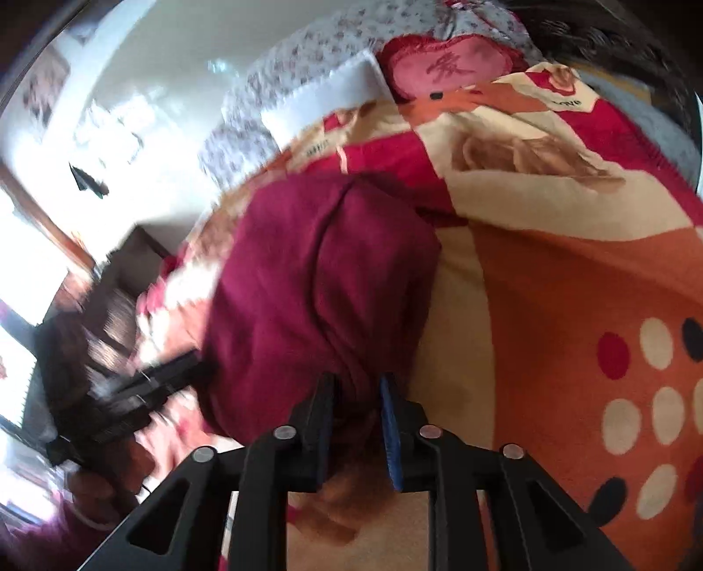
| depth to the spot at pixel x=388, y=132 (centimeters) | 38.3 |
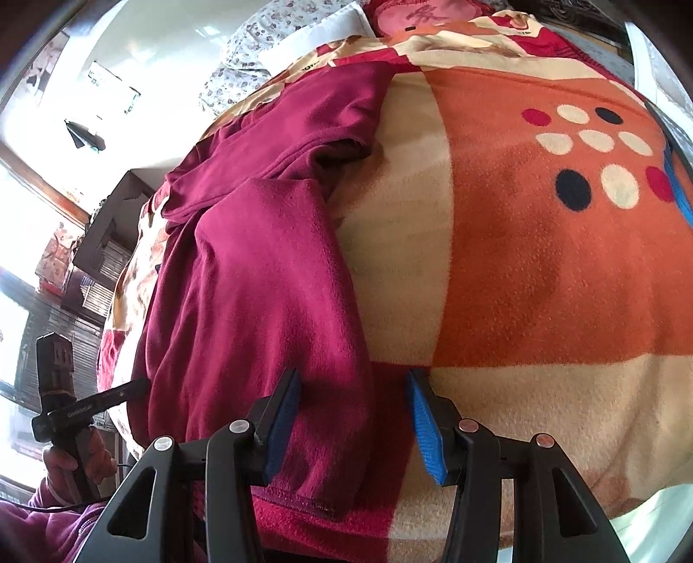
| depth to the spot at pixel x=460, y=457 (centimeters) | 6.6 |
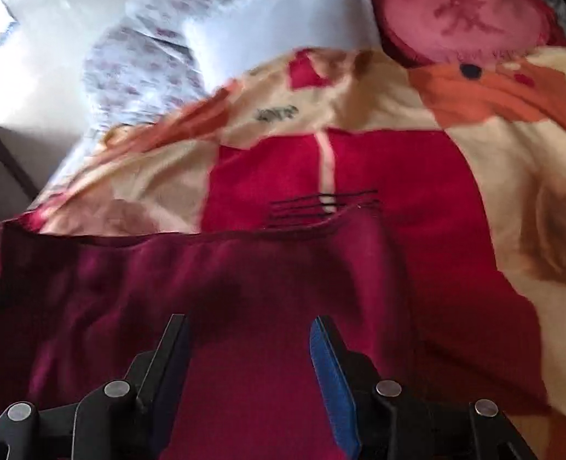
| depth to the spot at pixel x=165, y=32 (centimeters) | 69.9 |
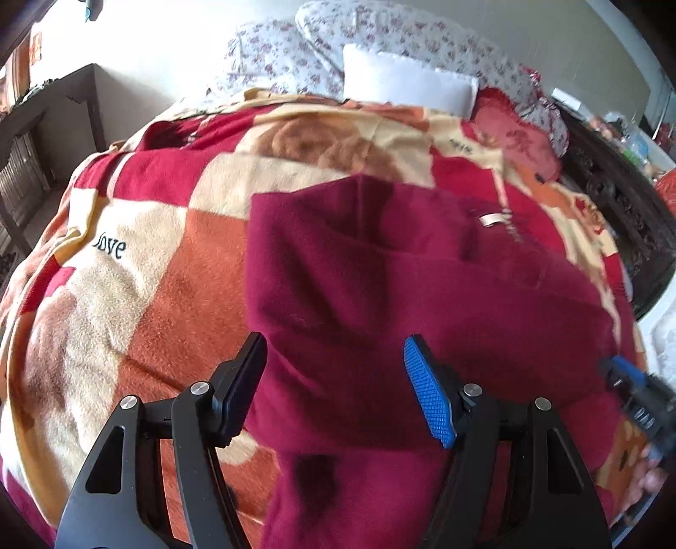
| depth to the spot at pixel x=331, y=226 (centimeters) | 16.3 |
